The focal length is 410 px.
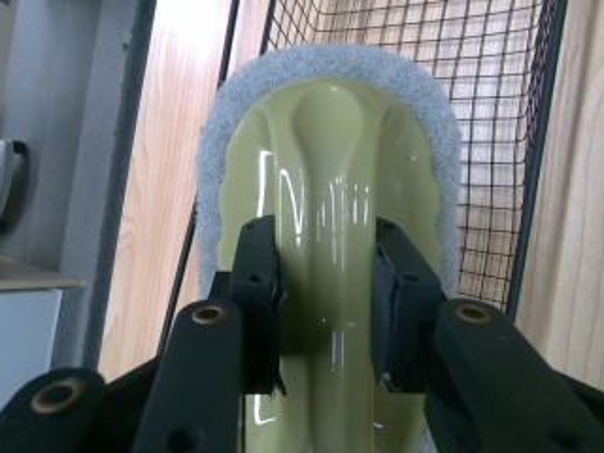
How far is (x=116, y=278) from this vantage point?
39.0 centimetres

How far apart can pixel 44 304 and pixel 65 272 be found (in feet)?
0.624

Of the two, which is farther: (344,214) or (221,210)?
(221,210)

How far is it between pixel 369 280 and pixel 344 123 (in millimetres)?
34

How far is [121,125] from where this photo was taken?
128.0 centimetres

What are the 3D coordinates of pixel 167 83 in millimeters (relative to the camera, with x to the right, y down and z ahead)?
(-128, -135, 379)

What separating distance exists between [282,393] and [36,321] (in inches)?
53.39

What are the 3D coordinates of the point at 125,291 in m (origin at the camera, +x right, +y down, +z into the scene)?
(-0.169, 0.062, 0.382)

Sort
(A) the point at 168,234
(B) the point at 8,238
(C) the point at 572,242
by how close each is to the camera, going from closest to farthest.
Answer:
(C) the point at 572,242 → (A) the point at 168,234 → (B) the point at 8,238

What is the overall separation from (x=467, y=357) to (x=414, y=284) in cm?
1.8

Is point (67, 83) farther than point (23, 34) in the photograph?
No

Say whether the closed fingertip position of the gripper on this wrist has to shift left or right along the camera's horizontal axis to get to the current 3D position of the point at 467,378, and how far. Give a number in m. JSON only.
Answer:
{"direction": "right", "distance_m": 0.022}

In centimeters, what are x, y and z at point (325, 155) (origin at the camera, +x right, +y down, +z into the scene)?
(0.5, -1.5, 8.7)

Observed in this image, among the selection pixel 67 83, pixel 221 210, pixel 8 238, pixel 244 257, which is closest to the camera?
pixel 244 257

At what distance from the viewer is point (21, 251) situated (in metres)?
1.489

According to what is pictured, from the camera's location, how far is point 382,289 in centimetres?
8.4

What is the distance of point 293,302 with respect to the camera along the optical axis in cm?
8.7

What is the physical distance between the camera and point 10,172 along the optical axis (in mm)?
1464

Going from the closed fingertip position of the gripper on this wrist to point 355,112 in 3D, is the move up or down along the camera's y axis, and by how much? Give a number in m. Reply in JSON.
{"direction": "up", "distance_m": 0.032}

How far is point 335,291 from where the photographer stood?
3.39 inches

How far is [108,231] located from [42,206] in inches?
15.76

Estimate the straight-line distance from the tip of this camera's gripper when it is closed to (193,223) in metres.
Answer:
0.257

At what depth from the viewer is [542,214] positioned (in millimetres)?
235

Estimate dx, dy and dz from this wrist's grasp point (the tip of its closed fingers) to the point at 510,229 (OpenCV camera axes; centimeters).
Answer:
(11.6, -0.6, 12.7)

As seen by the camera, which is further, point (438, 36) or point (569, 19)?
point (438, 36)

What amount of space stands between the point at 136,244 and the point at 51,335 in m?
1.077

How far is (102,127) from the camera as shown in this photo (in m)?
1.323
